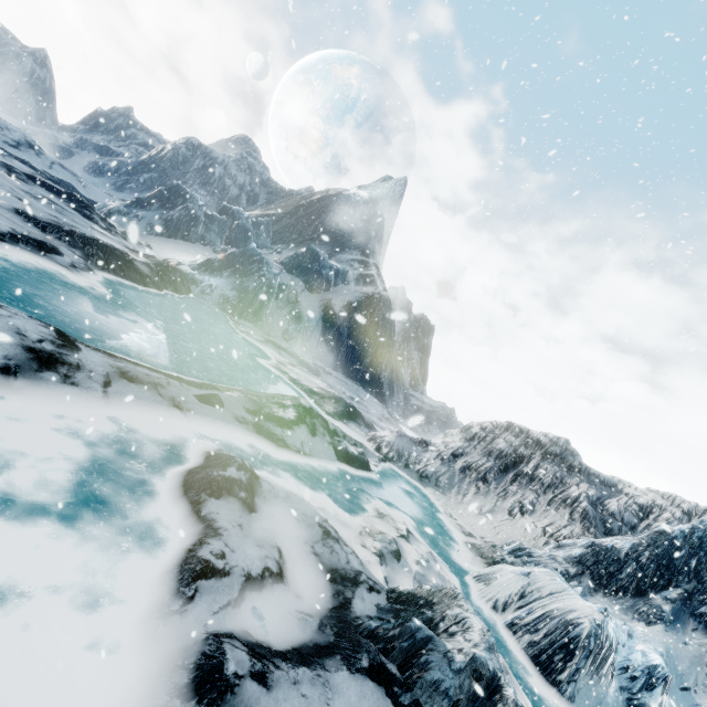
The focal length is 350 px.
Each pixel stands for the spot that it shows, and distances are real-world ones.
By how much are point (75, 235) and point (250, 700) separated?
18.1m

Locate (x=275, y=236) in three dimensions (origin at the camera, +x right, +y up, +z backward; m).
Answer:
(-11.08, 16.58, -50.28)

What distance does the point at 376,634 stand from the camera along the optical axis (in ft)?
14.2

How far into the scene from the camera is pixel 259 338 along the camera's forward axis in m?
24.5

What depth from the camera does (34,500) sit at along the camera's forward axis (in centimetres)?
401

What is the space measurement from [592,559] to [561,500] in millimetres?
4040

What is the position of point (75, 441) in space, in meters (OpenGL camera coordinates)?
(-4.03, -1.28, -5.13)

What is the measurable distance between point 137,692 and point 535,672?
7.30 metres

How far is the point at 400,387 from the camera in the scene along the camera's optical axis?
42188 millimetres

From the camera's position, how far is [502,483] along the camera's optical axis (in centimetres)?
1572

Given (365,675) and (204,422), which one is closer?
(365,675)

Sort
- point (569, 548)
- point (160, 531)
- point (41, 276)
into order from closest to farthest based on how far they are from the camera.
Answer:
point (160, 531), point (41, 276), point (569, 548)

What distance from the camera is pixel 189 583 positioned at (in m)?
3.83

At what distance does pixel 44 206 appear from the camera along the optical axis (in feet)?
65.5

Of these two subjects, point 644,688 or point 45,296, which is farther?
point 45,296

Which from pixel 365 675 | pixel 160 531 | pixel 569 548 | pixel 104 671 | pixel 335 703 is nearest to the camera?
pixel 104 671

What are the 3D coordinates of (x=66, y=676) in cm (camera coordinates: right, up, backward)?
(-231, -260, -285)

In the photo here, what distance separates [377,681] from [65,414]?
5.61m

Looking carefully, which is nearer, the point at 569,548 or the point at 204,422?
the point at 204,422

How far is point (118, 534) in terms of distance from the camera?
171 inches

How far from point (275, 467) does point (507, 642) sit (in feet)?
20.1

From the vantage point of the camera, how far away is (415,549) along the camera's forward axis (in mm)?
8070

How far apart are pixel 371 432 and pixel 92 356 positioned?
40.7 feet
